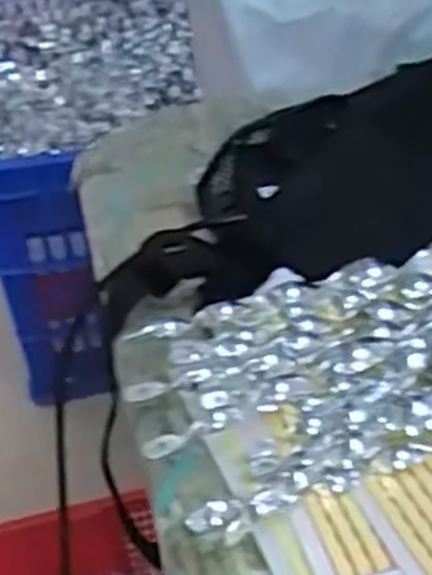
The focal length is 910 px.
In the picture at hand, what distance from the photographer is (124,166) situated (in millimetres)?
687

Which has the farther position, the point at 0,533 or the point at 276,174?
the point at 0,533

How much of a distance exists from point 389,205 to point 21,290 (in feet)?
2.629

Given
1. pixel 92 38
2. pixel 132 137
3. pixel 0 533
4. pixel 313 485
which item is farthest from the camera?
pixel 92 38

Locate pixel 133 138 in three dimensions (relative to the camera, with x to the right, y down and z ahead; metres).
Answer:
(-0.062, -0.113, 0.732)

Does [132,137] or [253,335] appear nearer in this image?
[253,335]

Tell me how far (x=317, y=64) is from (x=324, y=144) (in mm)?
227

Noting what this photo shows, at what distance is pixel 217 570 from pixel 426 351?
6.36 inches

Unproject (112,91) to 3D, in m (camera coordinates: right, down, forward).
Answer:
(-0.145, -0.277, 1.367)

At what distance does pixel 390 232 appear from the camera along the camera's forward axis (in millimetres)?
607

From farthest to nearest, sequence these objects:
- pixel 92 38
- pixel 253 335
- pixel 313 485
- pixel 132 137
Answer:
pixel 92 38 → pixel 132 137 → pixel 253 335 → pixel 313 485

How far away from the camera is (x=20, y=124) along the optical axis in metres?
1.372

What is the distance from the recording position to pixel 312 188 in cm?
58.3

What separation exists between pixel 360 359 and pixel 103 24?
1.360 metres

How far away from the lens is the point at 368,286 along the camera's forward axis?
535mm

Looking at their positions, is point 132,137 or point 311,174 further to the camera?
point 132,137

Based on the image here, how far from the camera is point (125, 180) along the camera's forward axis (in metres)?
0.680

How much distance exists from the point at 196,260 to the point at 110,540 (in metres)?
0.565

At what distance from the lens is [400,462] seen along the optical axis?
441 millimetres

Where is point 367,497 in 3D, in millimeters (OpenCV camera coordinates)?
(73, 101, 429)

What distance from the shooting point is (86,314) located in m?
1.349

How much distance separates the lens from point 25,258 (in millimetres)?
1286

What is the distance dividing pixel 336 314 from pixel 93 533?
1.953 ft
